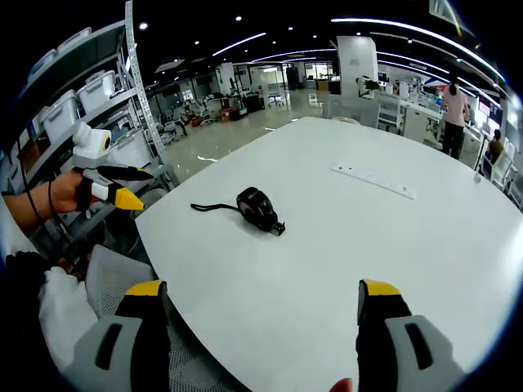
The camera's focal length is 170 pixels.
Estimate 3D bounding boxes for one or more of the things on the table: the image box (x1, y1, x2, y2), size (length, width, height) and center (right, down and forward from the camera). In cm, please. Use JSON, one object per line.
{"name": "black tape measure", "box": [190, 187, 285, 236], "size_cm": [21.2, 4.9, 8.3], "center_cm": [-5.4, 3.7, 38.9]}

